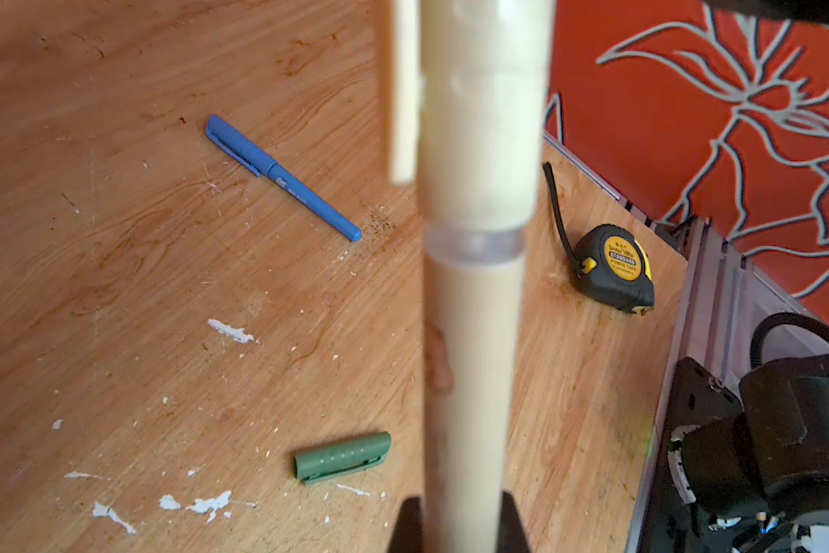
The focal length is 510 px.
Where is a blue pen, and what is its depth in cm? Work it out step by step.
Position in the image: (232, 142)
Edges: (207, 122), (357, 239)
Span in the image = √((357 - 207)² + (239 - 122)²) = 190 px
True span ≈ 13.6 cm
Distance = focal length × true span / span in the image = 510 × 13.6 / 190 = 36.5 cm
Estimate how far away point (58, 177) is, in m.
0.315
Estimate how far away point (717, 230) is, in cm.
62.7
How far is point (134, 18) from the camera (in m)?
0.406
